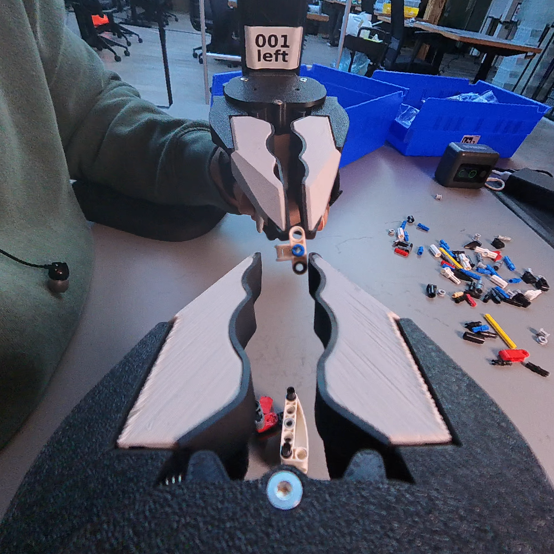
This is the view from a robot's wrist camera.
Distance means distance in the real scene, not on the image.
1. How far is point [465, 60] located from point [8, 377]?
224.7 in
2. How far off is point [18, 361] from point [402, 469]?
8.7 in
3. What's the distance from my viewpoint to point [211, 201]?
12.8 in
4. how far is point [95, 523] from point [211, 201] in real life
12.0 in
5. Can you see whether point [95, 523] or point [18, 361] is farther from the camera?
point [18, 361]
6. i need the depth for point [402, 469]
2.3 in
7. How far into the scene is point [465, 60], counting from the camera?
167.1 in
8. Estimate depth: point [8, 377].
7.2 in
